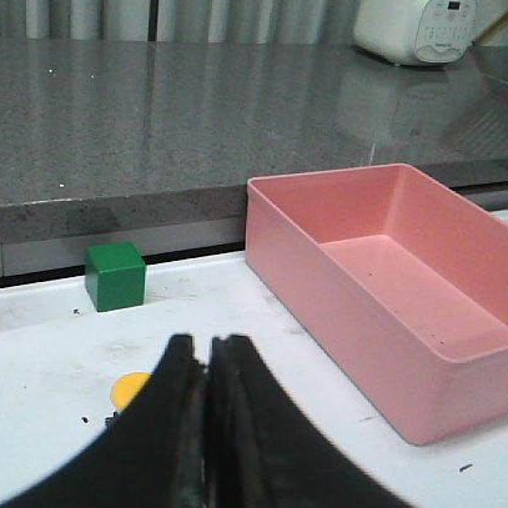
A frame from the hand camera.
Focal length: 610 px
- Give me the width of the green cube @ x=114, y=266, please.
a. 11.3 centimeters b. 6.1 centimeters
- b
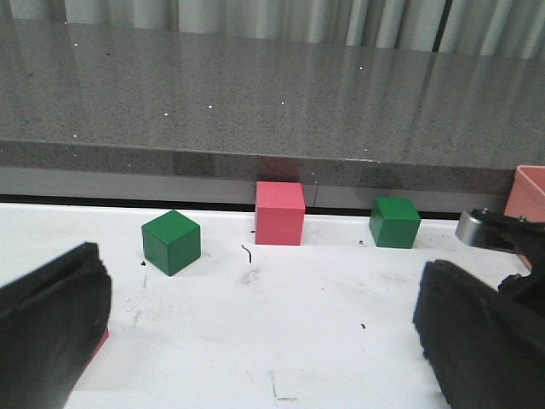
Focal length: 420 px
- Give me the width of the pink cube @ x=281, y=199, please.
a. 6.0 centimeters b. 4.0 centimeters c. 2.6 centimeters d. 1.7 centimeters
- a
